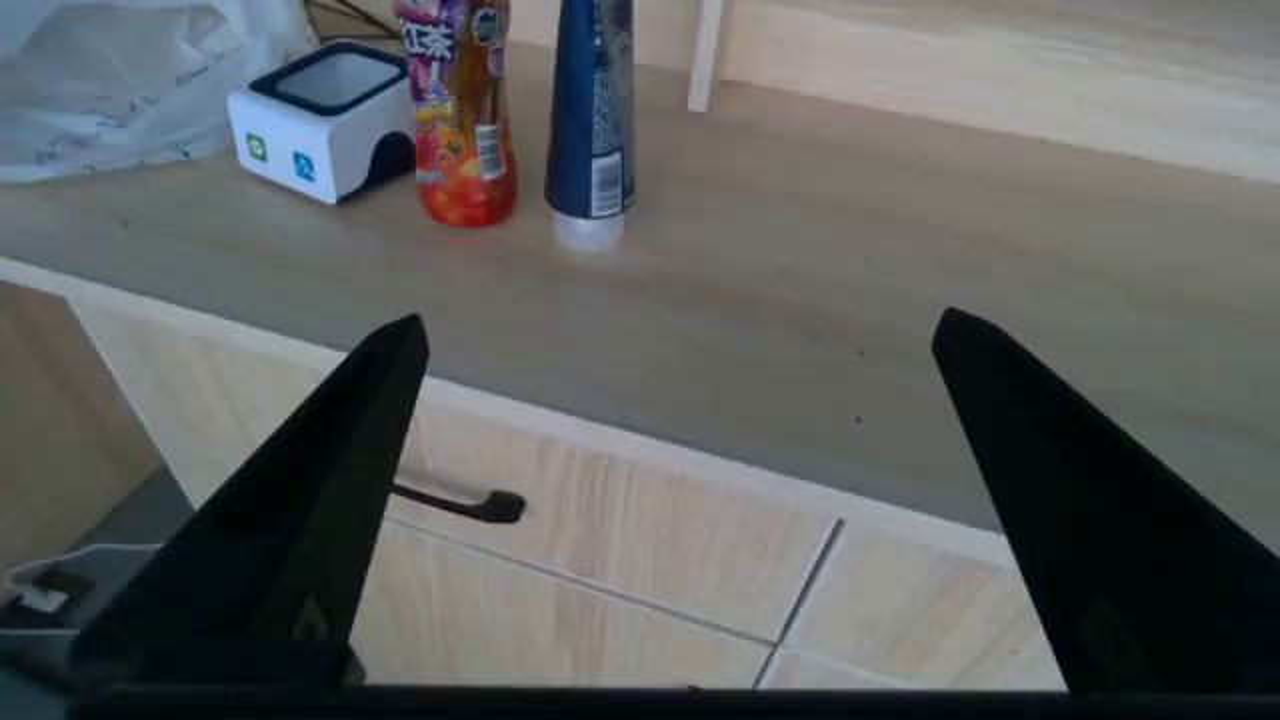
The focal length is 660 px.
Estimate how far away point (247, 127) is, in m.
0.447
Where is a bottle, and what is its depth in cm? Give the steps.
Location: (451, 29)
Edge pixels: (417, 114), (507, 110)
Apparent size = √((507 - 417)² + (114 - 110)²) = 90 px
Physical size ≈ 5.3 cm
Depth = focal length × physical size / apparent size = 660 × 5.3 / 90 = 38.9 cm
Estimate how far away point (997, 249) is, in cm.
48.5
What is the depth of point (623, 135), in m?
0.377
